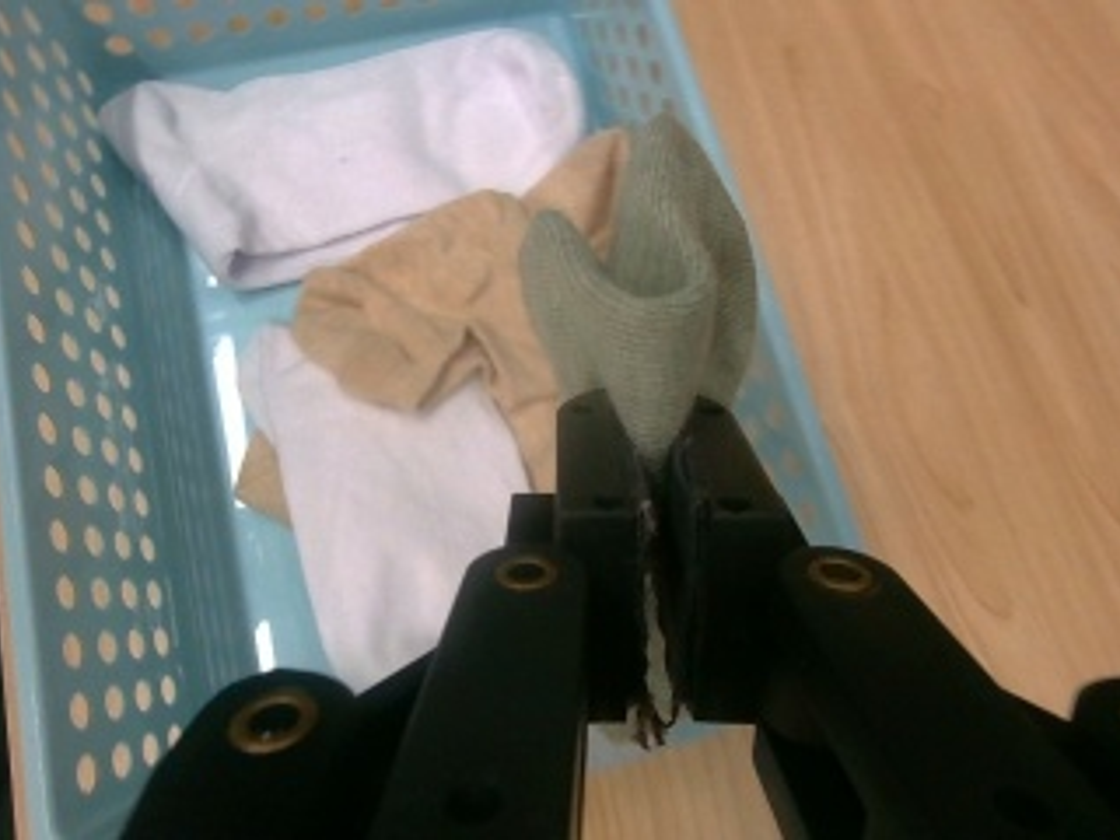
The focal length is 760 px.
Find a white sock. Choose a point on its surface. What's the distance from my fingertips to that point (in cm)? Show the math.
Where the fingertips would meet: pixel (621, 477), depth ≈ 11.2 cm
White sock: pixel (288, 166), depth ≈ 29.2 cm
Forward = object depth − fingertip depth = 29.2 − 11.2 = 18.0 cm
Right of the fingertips ≈ -11.4 cm
Down from the fingertips ≈ -10.7 cm
Total distance = √(forward² + right² + down²) = √(18.0² + (-11.4)² + (-10.7)²) = 23.8 cm
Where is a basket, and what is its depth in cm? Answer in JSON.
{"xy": [148, 575], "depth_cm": 24.1}
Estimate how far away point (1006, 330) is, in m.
0.315
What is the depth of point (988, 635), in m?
0.283
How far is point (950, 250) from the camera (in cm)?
32.3
